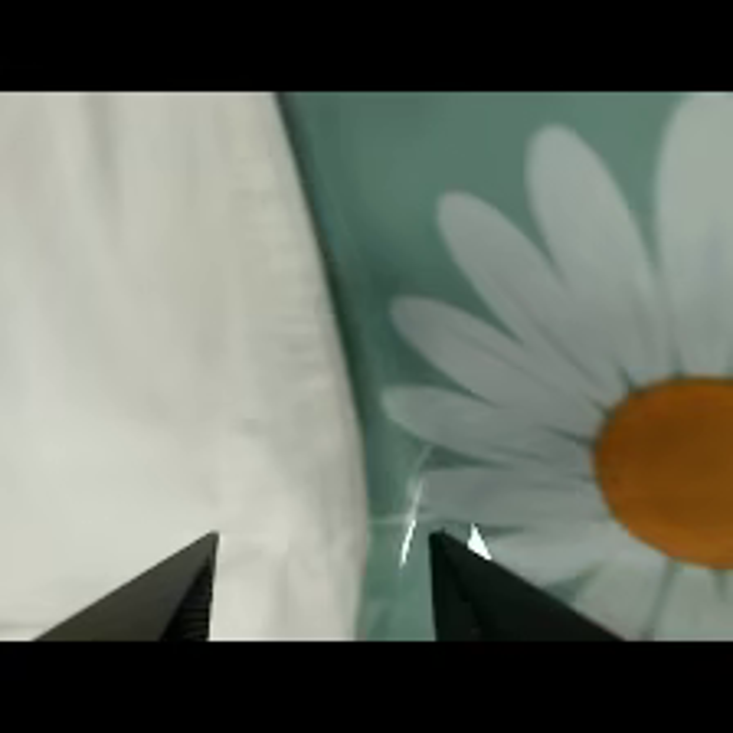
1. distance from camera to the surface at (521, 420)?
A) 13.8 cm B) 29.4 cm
A
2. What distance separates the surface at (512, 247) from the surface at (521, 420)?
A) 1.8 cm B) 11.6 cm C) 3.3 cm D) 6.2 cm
C
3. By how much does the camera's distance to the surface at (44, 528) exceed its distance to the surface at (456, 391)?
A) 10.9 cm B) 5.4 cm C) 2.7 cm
A
